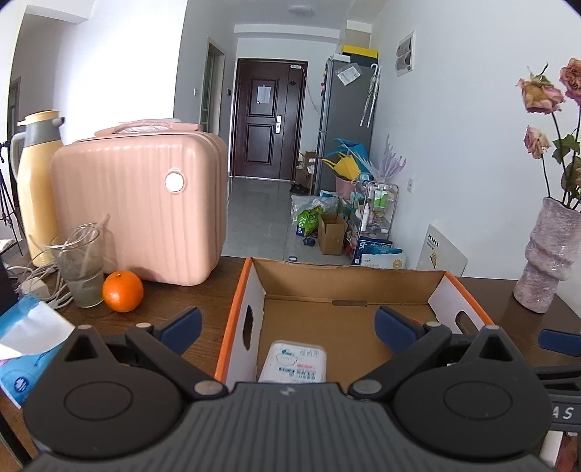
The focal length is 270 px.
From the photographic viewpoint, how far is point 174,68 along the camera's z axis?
198.8 centimetres

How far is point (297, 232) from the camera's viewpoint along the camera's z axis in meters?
2.547

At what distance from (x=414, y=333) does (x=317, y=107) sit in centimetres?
456.2

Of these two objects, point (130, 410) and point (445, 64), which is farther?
point (445, 64)

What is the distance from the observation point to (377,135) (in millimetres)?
2459

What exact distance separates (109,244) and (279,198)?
338.2cm

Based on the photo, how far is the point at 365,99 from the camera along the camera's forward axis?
249.3 centimetres

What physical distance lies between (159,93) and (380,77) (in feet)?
7.233

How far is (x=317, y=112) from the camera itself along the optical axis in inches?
161.73

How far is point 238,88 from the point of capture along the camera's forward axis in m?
3.959

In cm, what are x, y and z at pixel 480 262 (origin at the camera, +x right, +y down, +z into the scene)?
(77.7, 8.2, 90.6)

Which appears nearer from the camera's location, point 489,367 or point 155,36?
point 489,367

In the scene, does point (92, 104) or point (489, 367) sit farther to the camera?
point (92, 104)

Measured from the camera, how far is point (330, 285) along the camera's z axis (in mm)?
404

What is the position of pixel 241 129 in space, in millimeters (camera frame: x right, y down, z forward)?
(-812, -1903, 4258)

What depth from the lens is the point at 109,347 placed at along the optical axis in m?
0.077

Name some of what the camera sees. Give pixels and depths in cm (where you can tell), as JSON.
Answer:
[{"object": "yellow thermos", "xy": [35, 182]}, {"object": "pink suitcase", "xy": [145, 211], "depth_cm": 34.1}, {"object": "orange", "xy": [122, 291], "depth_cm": 31.7}, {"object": "glass", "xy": [81, 269]}, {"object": "dark wooden table", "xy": [516, 327], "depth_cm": 35.9}]

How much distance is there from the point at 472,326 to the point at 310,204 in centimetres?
240.1
